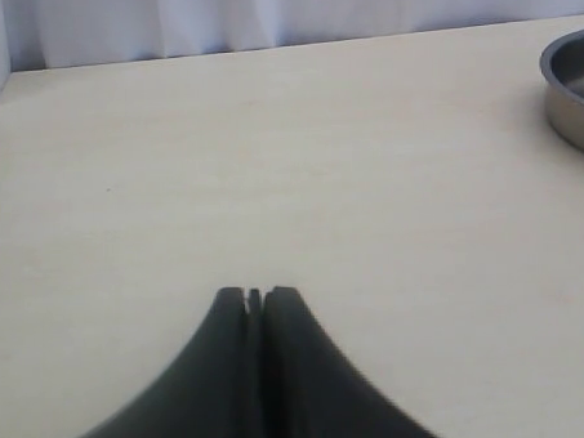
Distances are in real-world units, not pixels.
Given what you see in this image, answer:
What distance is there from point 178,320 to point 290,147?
0.196 m

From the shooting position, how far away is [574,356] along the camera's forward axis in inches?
12.83

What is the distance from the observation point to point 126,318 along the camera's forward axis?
1.228 ft

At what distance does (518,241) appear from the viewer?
0.396 m

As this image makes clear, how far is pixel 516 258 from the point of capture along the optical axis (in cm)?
38.5

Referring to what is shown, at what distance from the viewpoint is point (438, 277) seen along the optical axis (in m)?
0.377

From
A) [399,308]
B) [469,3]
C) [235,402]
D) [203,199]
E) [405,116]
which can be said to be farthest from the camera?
[469,3]

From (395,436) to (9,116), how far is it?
0.604 meters

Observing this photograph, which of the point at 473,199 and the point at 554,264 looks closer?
the point at 554,264

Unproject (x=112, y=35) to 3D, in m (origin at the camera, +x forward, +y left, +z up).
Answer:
(0.657, 0.189, 0.194)

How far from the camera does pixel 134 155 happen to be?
520mm

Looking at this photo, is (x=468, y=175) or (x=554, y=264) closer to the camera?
(x=554, y=264)

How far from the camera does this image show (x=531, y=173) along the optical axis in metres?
0.453

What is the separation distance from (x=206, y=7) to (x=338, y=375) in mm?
617

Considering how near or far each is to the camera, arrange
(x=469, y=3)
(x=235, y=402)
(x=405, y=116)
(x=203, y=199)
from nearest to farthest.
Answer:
(x=235, y=402), (x=203, y=199), (x=405, y=116), (x=469, y=3)

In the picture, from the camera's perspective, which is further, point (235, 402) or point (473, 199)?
point (473, 199)

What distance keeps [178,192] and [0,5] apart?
1.045 ft

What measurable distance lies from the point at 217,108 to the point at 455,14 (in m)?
0.285

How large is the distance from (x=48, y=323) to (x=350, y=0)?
44.8 cm

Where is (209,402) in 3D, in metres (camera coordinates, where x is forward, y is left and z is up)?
(0.076, 0.010, -0.022)

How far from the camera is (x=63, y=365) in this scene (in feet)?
1.146

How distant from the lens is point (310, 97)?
57.9 centimetres

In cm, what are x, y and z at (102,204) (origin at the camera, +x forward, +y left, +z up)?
(46.9, 14.1, 1.1)
